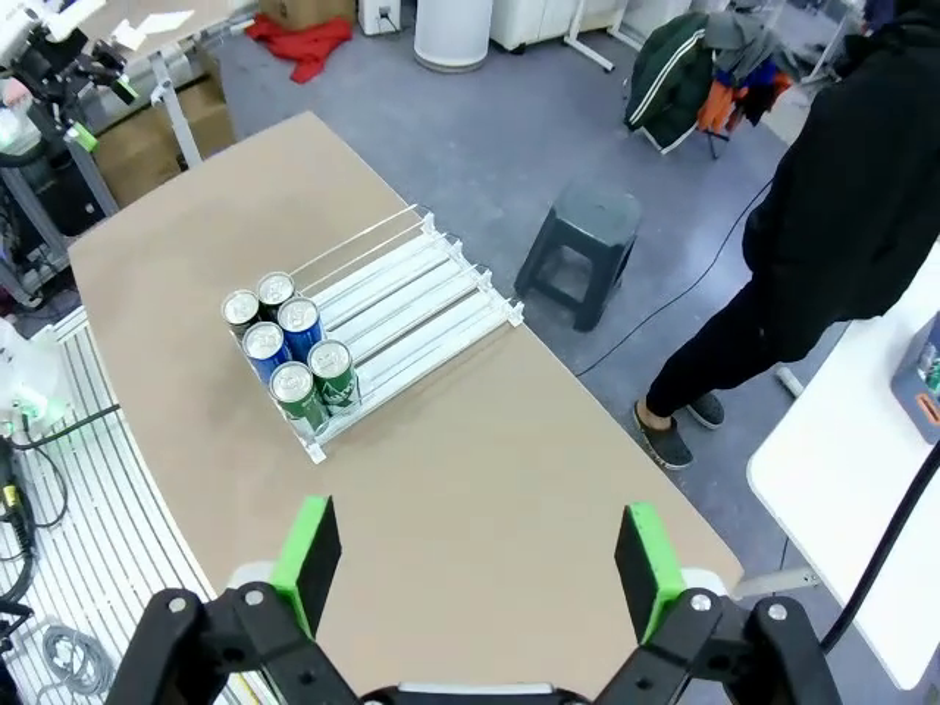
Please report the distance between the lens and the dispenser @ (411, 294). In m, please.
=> Looks like 0.815 m.
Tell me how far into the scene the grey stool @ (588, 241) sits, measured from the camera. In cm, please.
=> Depth: 154.2 cm.
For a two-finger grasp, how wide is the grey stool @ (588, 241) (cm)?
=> Something like 29.7 cm.
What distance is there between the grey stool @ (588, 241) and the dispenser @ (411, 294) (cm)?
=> The distance is about 89.7 cm.
